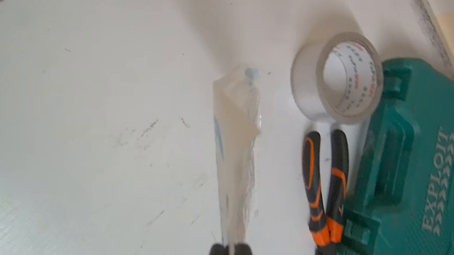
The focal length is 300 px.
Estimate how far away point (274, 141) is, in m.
0.33
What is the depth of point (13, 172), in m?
0.23
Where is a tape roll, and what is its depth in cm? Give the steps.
Location: (336, 67)
Opposite edges: (291, 78), (382, 78)
Apparent size = 382 - 291 = 91 px
True size ≈ 10.5 cm
Depth = focal length * true size / apparent size = 300 * 10.5 / 91 = 34.6 cm
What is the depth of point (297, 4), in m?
0.35
